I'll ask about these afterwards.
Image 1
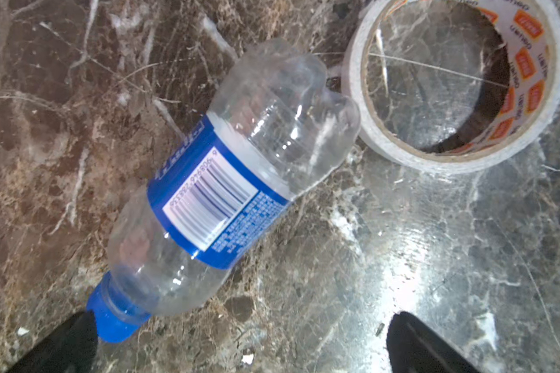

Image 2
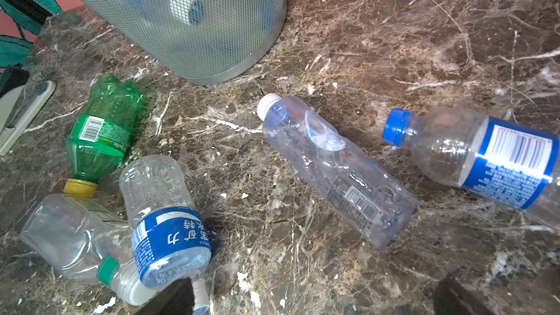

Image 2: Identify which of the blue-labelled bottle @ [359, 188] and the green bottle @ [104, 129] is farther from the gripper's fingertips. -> The green bottle.
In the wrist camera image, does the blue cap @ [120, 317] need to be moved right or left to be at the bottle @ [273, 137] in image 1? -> Right.
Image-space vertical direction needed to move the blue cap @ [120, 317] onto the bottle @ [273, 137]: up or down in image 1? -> Up.
